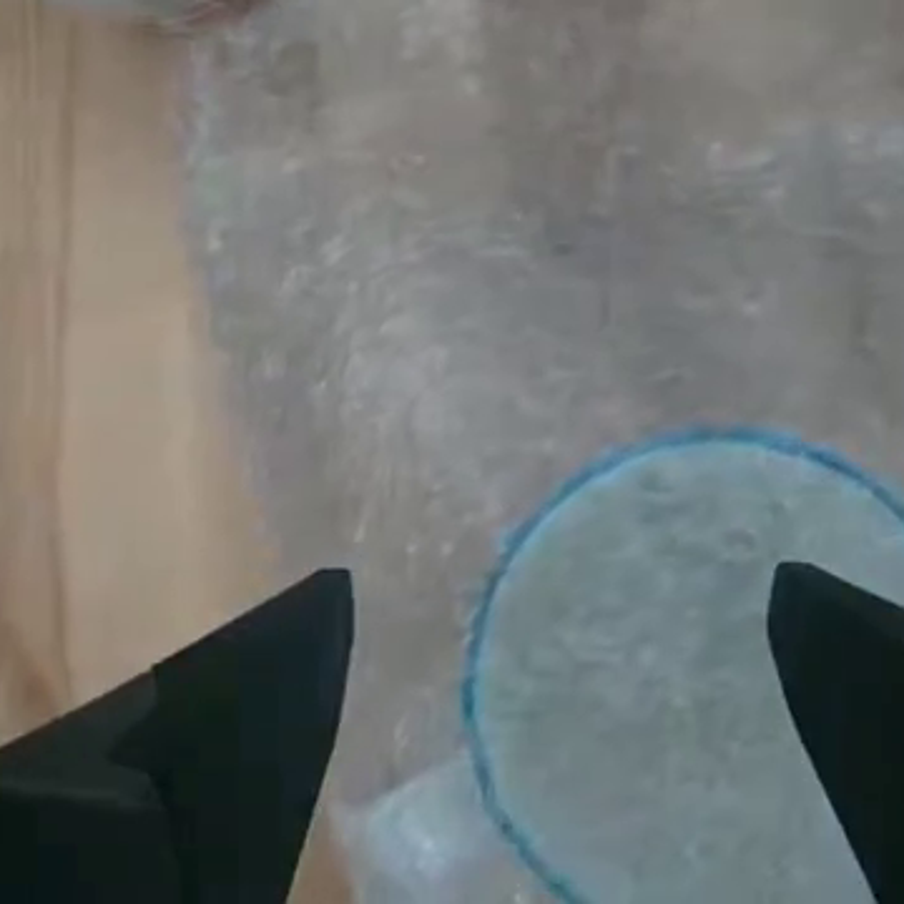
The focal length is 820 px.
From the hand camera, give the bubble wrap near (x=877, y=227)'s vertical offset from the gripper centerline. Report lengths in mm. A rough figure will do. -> 35 millimeters up
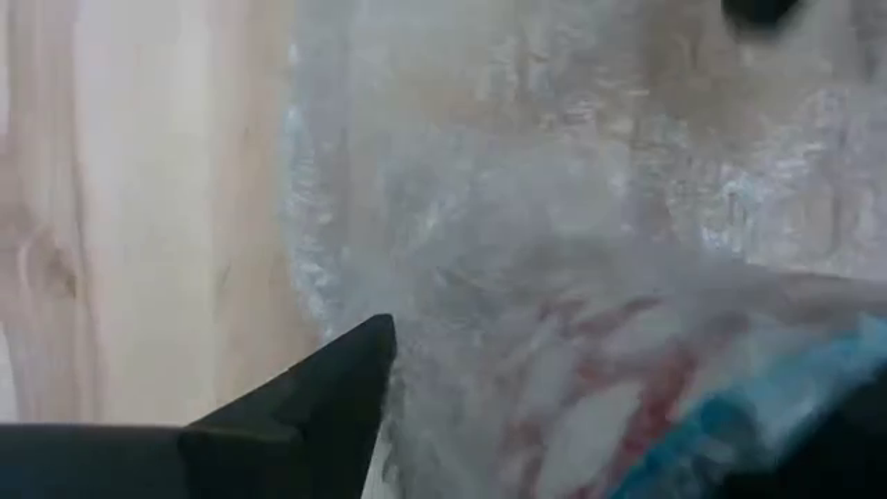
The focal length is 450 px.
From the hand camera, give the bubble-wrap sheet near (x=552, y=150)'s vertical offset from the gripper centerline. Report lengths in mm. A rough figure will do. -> 38 millimeters up
